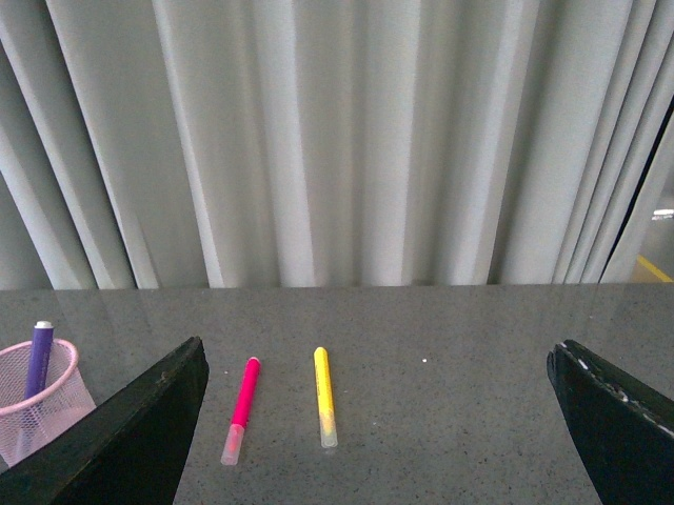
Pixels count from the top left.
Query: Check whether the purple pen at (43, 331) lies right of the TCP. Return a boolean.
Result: false
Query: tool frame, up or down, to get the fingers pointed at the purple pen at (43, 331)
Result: You'd move down.
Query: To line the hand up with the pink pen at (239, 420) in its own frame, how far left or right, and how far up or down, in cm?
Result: Shift 10.9 cm to the left and 28.8 cm down.
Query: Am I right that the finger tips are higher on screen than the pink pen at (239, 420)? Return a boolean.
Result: True.
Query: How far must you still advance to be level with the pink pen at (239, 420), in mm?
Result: 210 mm.
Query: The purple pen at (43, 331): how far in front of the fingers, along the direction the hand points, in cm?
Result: About 19.8 cm.
